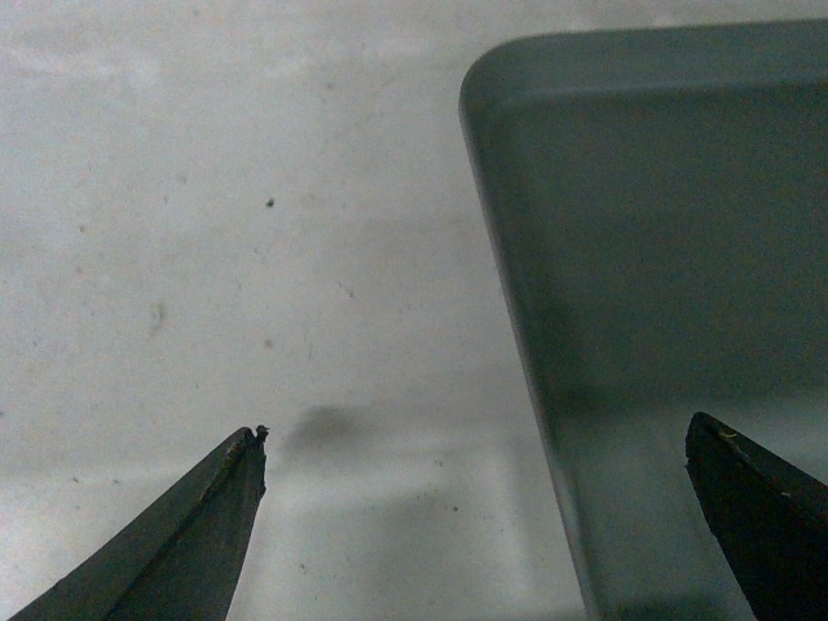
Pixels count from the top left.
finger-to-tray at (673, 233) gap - 9.0 centimeters.
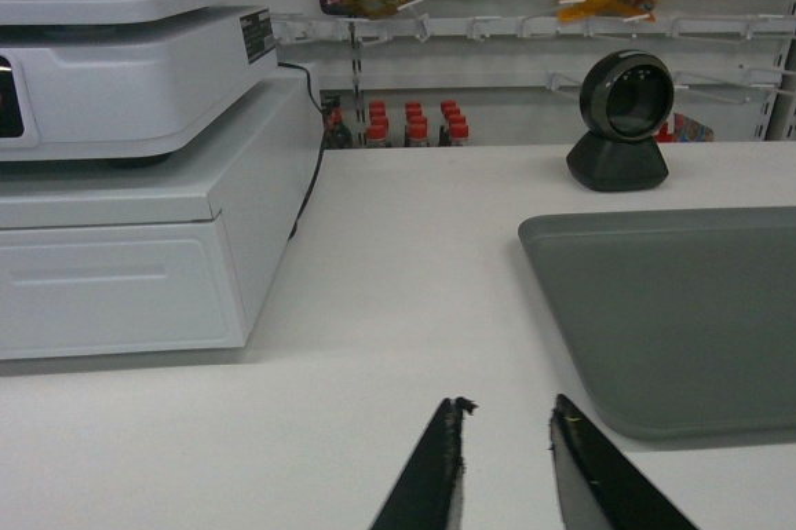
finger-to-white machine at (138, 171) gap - 28.8 centimeters.
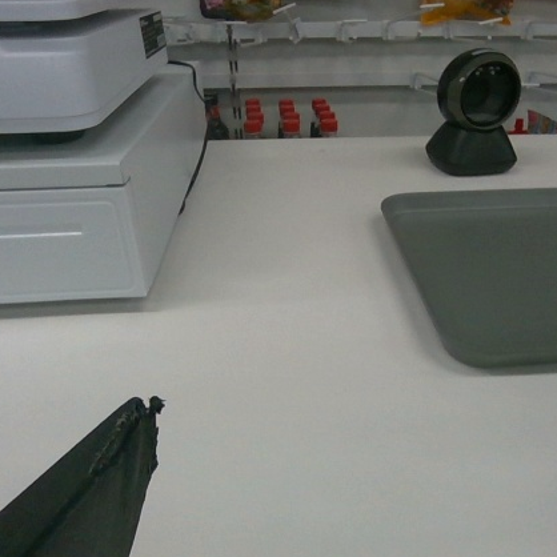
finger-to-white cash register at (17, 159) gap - 31.9 centimeters.
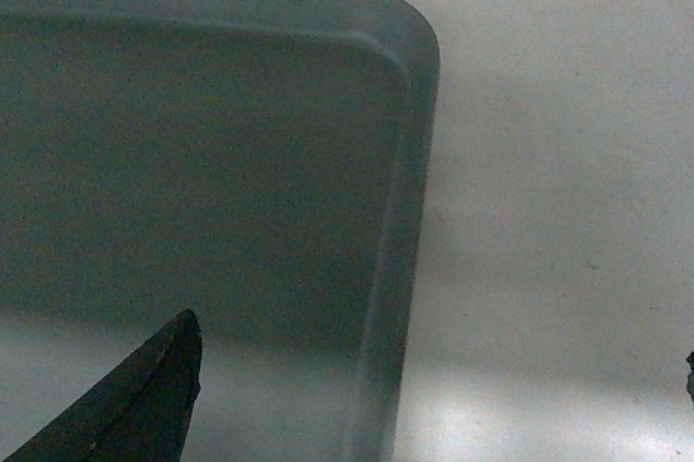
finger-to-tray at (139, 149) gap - 11.6 centimeters.
